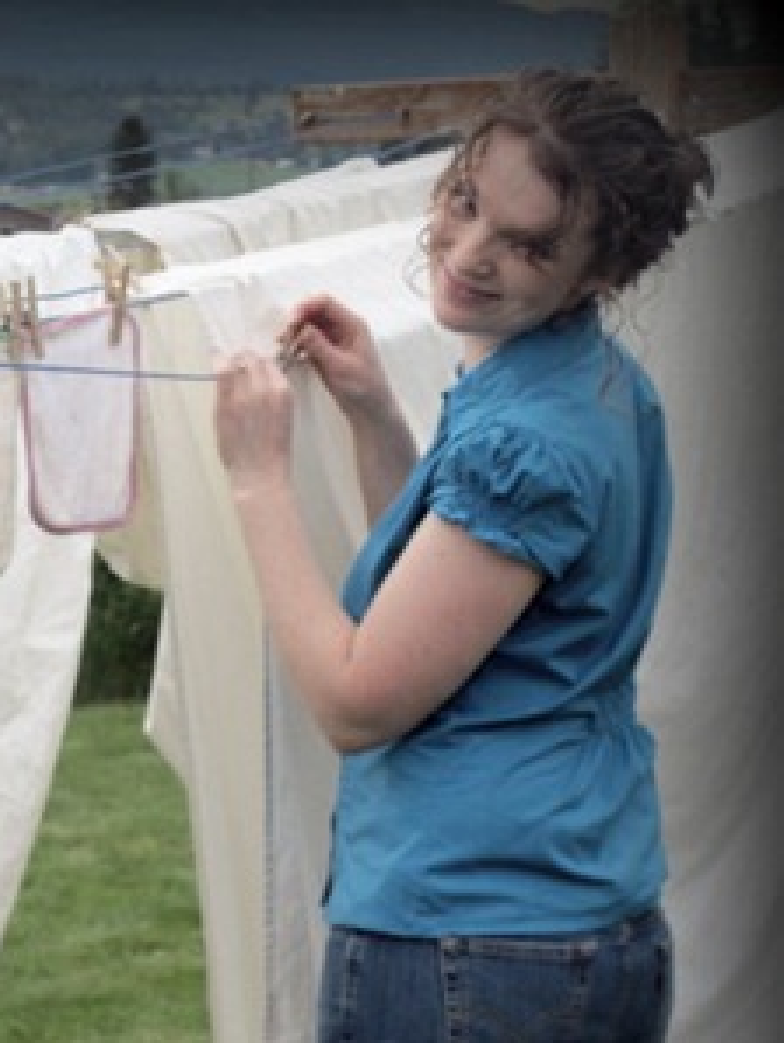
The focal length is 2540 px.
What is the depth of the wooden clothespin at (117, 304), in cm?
242.0
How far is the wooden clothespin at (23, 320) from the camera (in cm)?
241.2
